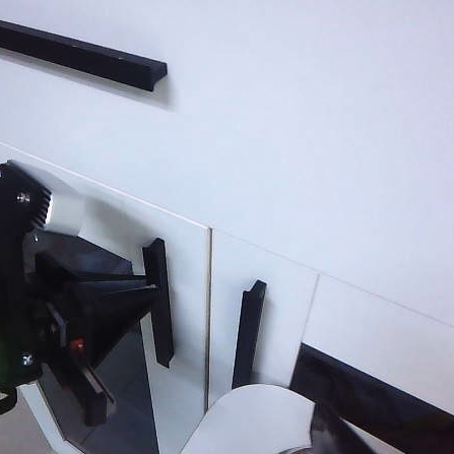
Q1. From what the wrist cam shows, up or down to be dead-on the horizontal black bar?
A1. Up.

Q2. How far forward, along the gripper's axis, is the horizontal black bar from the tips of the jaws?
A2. Roughly 19.2 cm.

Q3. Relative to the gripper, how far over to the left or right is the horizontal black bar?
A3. Left 5.3 cm.

